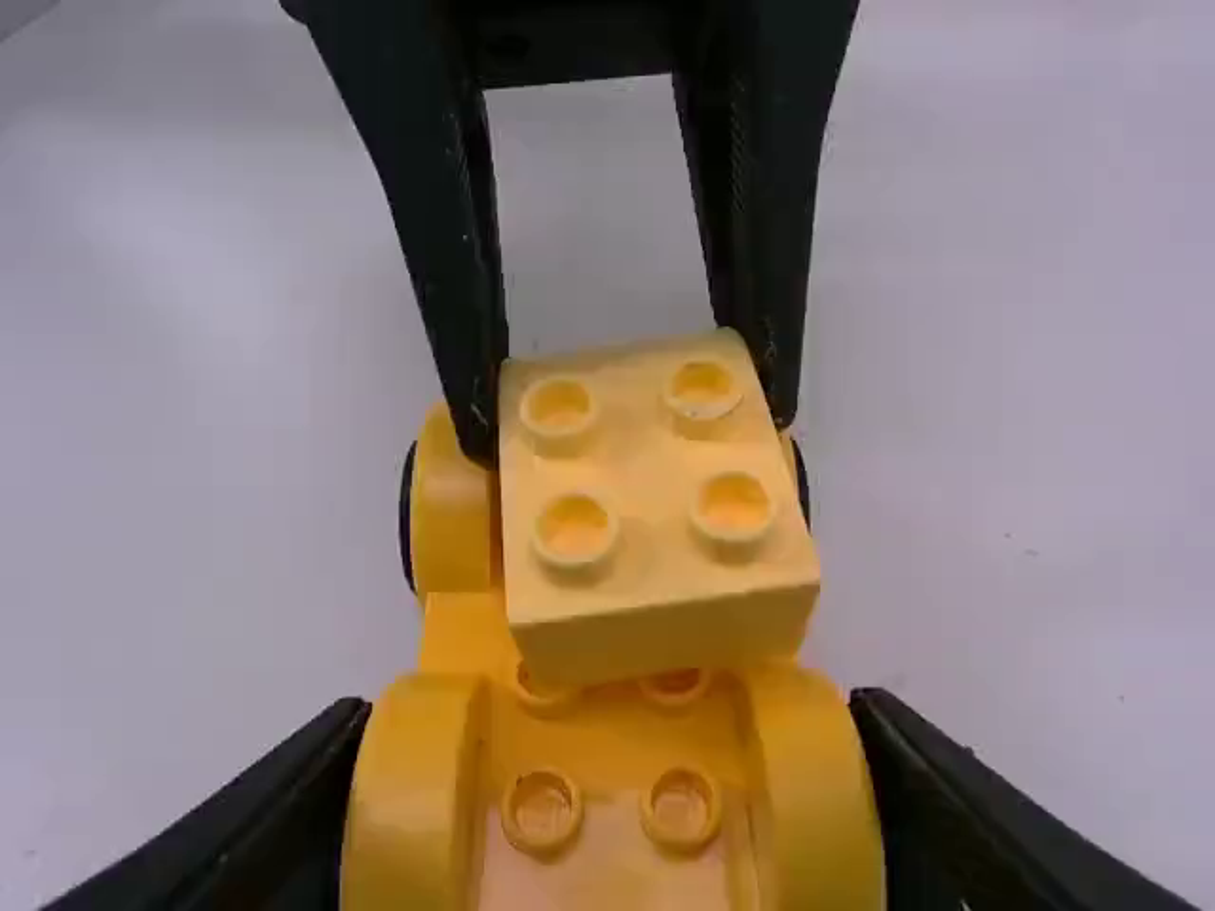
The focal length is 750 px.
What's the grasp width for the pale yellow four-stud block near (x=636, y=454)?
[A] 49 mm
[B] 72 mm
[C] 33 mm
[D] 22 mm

[C]

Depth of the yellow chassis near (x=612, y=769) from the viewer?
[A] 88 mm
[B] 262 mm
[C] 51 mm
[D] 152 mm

[A]

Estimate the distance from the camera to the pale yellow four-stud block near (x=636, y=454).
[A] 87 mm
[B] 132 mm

[A]

